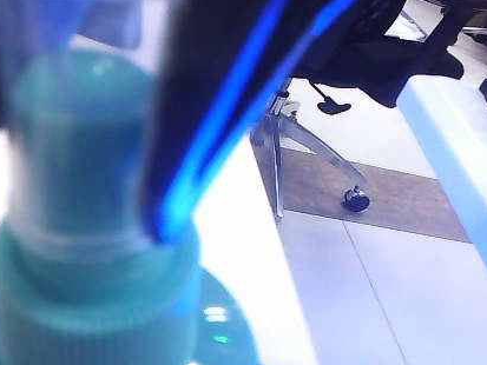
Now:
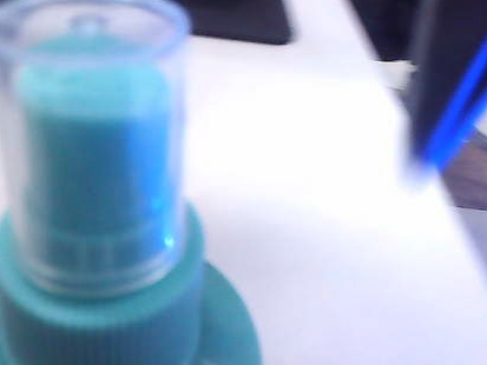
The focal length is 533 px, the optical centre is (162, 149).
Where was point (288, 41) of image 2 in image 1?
hidden
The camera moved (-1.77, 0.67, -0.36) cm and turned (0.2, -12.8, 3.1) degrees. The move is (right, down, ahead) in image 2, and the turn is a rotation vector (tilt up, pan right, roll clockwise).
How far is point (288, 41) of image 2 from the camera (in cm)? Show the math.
Match in image 1: hidden, so can't triangulate
Depth by eye ≈ 29.7 cm
